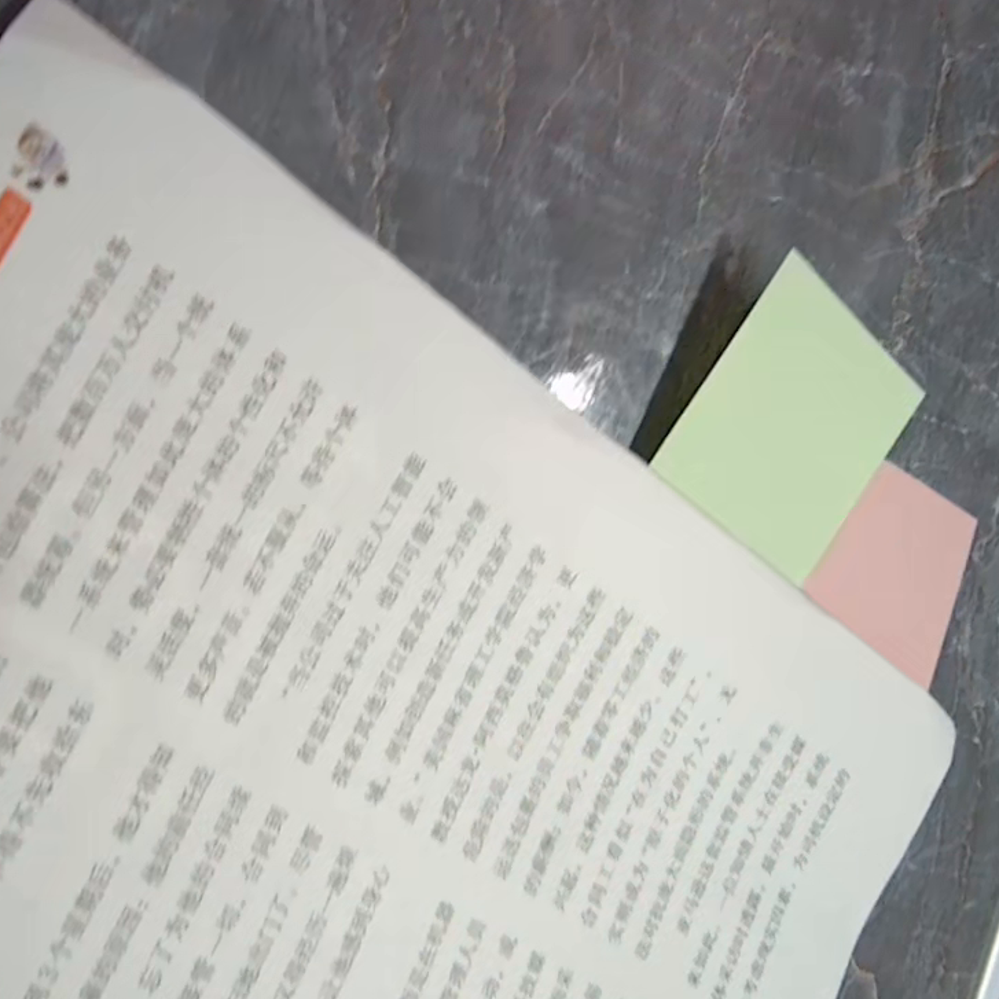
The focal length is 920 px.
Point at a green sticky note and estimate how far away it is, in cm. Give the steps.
Location: (792, 423)
Edges: (723, 526), (859, 323)
Size in the image = sqrt((859 - 723)**2 + (526 - 323)**2) = 244 px
Physical size ~ 5.3 cm
Distance = focal length * physical size / size in the image = 920 * 5.3 / 244 = 20.0 cm
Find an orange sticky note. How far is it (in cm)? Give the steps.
Location: (884, 584)
Edges: (863, 640), (950, 503)
Size in the image = sqrt((950 - 863)**2 + (640 - 503)**2) = 162 px
Physical size ~ 4.3 cm
Distance = focal length * physical size / size in the image = 920 * 4.3 / 162 = 24.4 cm
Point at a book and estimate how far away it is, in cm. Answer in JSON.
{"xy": [187, 709], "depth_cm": 17.4}
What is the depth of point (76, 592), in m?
0.167
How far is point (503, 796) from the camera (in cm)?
19.8
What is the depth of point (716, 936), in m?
0.221
